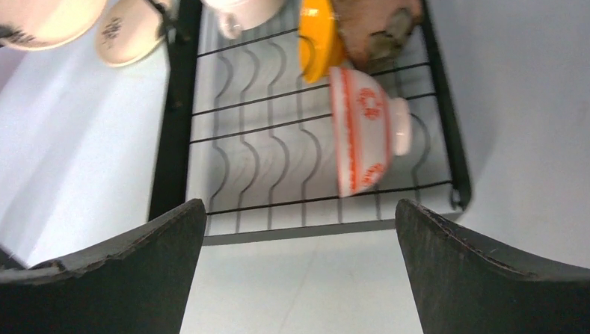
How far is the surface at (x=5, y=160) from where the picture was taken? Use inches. 21.0 inches
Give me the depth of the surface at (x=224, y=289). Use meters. 0.339 meters
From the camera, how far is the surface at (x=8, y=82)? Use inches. 23.9 inches
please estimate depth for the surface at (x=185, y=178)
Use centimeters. 36.6 centimeters
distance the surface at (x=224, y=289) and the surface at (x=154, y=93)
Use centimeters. 30.0 centimeters
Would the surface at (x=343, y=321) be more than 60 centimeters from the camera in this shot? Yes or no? no
